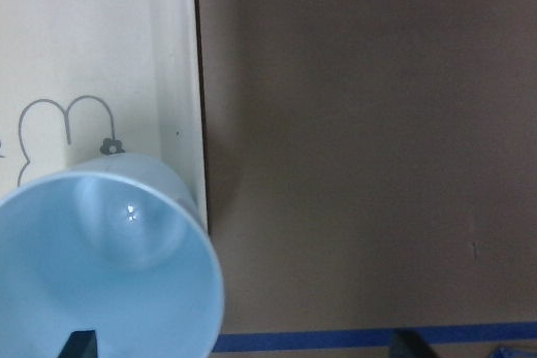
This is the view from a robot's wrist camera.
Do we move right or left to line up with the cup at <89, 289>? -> Left.
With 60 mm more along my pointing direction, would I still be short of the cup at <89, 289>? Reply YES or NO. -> NO.
